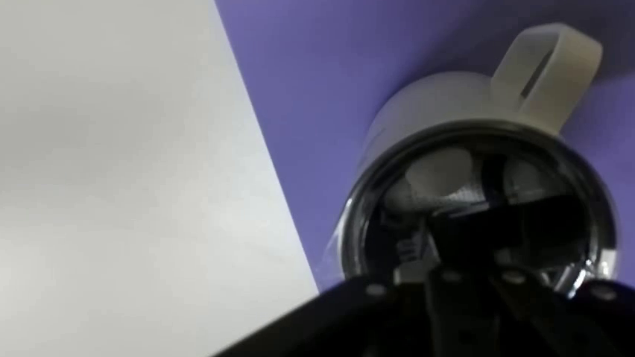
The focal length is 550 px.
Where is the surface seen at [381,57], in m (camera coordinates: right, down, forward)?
(0.030, -0.056, 0.254)

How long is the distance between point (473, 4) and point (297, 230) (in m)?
0.141

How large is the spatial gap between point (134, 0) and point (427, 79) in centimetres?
14.1

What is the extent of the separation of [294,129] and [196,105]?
0.050 m

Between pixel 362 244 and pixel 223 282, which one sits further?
pixel 223 282

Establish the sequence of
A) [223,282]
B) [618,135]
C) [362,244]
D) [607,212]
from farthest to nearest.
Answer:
[223,282]
[618,135]
[362,244]
[607,212]

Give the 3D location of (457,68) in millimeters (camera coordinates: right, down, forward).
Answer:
(65, -51, 250)

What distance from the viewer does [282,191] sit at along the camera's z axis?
0.285 meters

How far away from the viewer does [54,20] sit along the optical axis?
272 mm

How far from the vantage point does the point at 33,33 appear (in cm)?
27.6

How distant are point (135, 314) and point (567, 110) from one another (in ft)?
0.864

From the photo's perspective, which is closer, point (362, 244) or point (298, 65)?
point (362, 244)

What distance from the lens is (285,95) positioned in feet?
0.876

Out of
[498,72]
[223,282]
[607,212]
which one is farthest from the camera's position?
[223,282]

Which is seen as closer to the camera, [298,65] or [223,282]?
[298,65]

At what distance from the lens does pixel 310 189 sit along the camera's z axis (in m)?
0.282

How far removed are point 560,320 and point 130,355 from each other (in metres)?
0.295

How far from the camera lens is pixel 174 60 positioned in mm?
270

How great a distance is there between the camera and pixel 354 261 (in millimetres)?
183

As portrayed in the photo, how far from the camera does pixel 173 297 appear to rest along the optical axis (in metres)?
0.317

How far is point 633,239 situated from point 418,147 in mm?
164

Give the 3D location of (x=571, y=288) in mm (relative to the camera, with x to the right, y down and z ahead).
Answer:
(83, 36, 173)

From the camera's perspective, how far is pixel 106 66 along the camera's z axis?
0.276 meters
